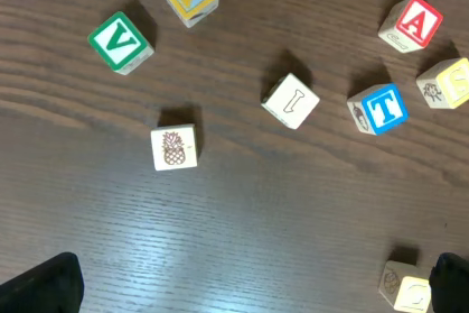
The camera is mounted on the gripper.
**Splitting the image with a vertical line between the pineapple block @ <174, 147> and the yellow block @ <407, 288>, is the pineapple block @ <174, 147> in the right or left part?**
left

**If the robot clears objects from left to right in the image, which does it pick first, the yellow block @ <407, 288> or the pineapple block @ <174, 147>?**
the pineapple block

